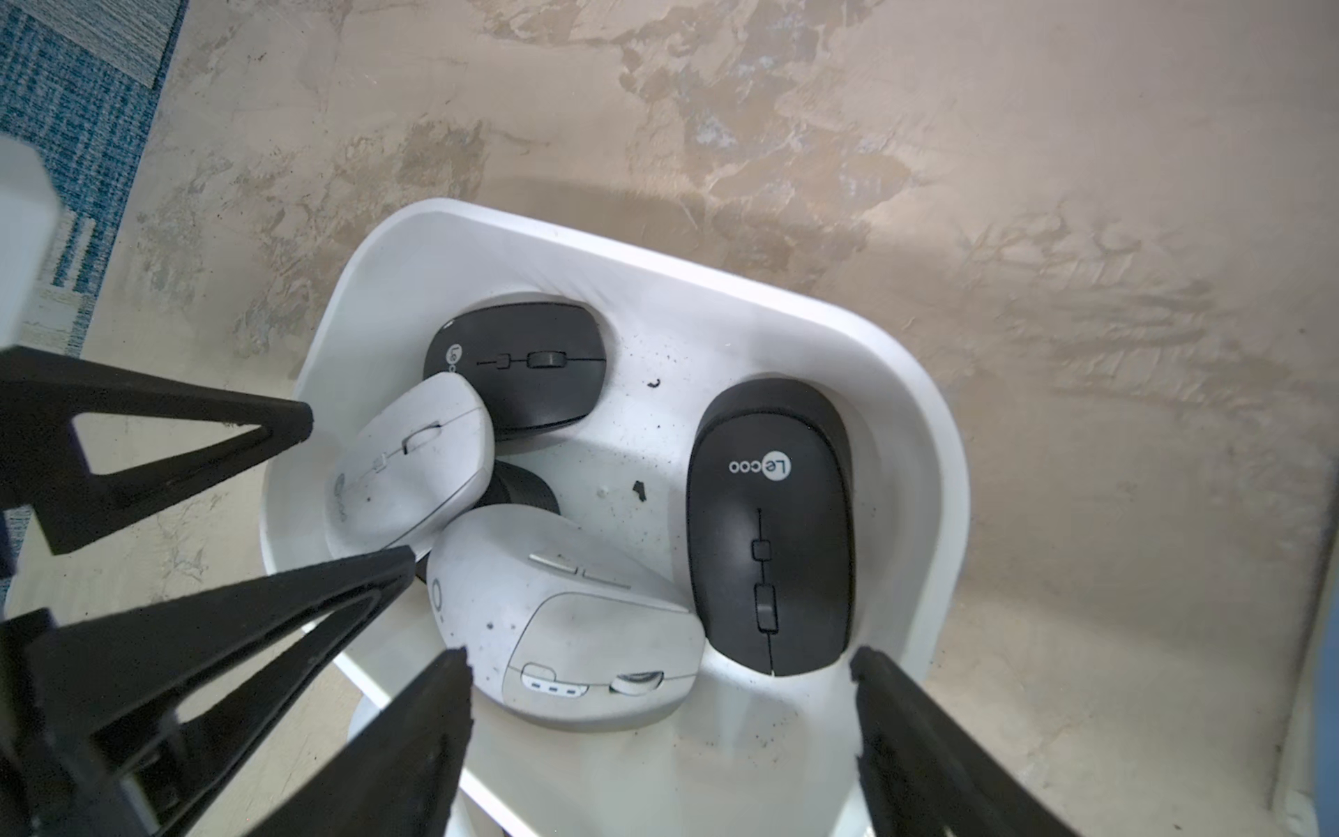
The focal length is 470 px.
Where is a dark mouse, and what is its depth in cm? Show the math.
Pixel: (769, 466)
Opposite edges: (687, 529), (851, 524)
Span in pixels = √((851 − 687)² + (529 − 524)²) = 164 px
Real span ≈ 5.7 cm
Distance = focal length × real span ÷ span in pixels = 470 × 5.7 ÷ 164 = 16.3 cm
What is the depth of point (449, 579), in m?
0.17
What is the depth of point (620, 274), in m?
0.17
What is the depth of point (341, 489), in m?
0.20
